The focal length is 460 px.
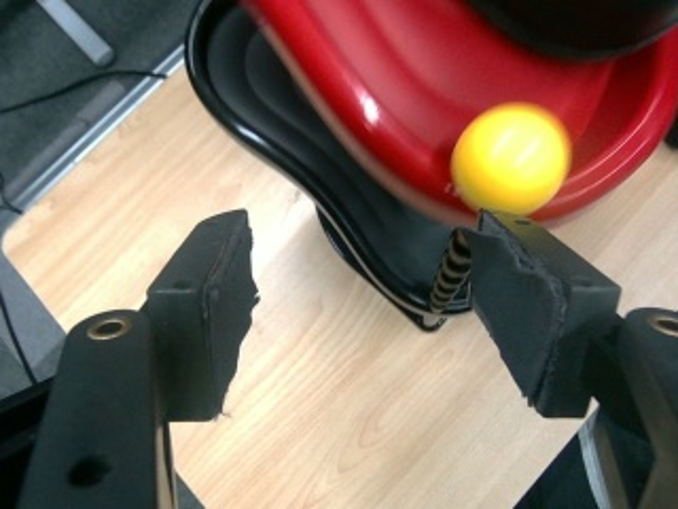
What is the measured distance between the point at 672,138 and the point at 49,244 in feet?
2.26

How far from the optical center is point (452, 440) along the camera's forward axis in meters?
0.43

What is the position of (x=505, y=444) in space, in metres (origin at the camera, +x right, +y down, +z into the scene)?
(0.152, 0.173, 0.420)

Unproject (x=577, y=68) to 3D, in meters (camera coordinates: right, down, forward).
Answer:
(0.084, -0.065, 0.162)

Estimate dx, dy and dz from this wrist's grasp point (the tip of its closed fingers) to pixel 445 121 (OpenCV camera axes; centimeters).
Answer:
(3.2, -3.9, 4.4)

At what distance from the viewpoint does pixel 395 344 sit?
0.46 metres

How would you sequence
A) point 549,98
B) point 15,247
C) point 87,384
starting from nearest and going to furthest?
point 87,384, point 549,98, point 15,247

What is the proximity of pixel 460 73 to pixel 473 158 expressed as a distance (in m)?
0.05

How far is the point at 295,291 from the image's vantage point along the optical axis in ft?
1.58

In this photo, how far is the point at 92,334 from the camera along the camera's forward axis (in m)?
0.07

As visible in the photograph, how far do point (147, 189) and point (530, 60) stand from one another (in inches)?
18.88

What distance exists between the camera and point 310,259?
49.0 cm

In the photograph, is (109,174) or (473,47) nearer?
(473,47)

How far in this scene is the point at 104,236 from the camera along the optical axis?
0.53 meters

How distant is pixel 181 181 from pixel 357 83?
1.451ft

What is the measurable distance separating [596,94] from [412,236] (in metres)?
0.19

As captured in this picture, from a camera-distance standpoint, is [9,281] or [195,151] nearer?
[195,151]

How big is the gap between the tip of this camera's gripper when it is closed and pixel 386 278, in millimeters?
238

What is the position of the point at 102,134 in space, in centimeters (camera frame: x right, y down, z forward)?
(-71.5, -36.3, 137.3)

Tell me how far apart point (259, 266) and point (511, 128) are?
39.9 centimetres

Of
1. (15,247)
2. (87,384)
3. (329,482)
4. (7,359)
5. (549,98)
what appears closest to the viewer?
(87,384)

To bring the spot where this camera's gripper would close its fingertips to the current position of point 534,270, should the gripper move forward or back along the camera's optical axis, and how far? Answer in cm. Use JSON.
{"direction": "back", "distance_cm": 2.5}

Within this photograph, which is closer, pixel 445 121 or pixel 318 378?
pixel 445 121

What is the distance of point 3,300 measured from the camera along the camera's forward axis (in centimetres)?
131.3

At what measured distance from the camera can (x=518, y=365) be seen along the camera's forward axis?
0.09 metres

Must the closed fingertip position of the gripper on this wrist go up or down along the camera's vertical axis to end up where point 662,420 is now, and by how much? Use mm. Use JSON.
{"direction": "down", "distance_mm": 25}

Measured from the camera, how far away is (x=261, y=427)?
451 millimetres
